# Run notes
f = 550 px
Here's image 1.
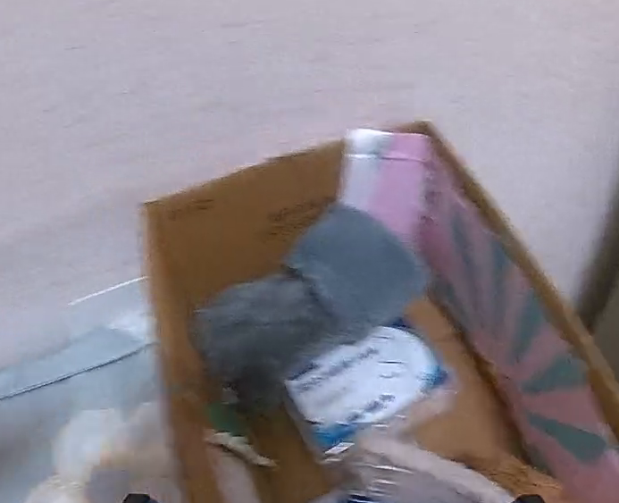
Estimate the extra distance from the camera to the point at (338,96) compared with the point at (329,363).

4.4 cm farther.

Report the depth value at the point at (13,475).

It's about 28.7 cm away.

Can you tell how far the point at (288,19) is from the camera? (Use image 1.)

It's 27.9 cm away.

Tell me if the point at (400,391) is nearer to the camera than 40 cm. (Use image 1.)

yep

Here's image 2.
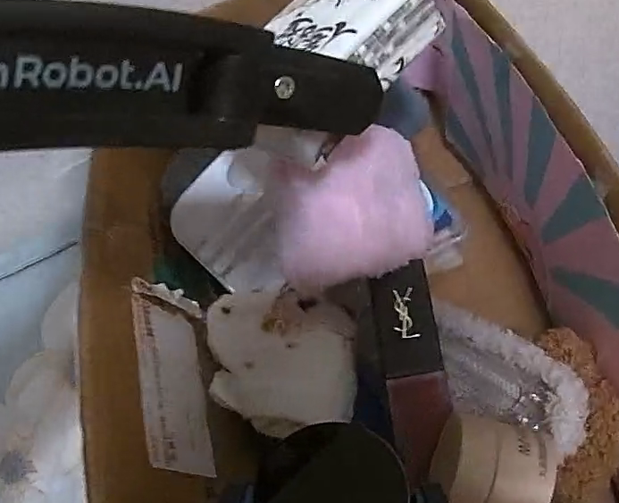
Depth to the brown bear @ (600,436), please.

Depth: 14.7 cm.

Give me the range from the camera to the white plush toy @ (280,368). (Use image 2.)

Roughly 17.7 cm.

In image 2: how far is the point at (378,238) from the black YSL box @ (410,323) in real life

About 2.9 cm.

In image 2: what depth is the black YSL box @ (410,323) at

16.8 cm from the camera.

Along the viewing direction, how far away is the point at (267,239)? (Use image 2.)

20.3 cm from the camera.

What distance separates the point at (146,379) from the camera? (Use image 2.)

Estimated at 16.5 cm.

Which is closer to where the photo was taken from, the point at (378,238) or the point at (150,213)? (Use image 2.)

The point at (378,238) is nearer.

